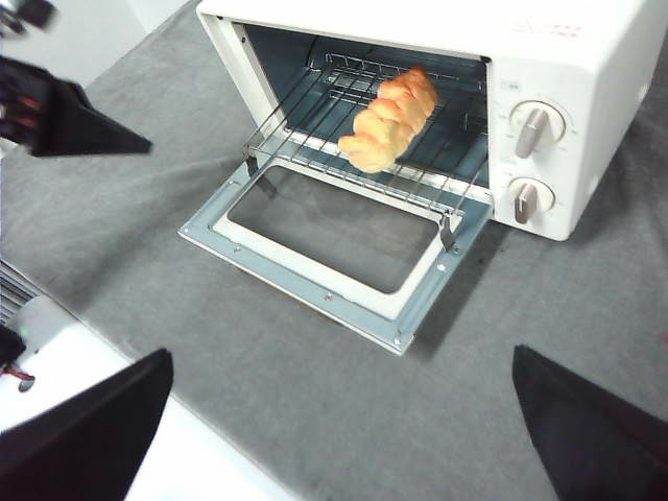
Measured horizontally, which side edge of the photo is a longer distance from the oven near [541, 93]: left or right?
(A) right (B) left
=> (B)
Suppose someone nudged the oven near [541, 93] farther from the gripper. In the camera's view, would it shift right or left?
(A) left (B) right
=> (B)
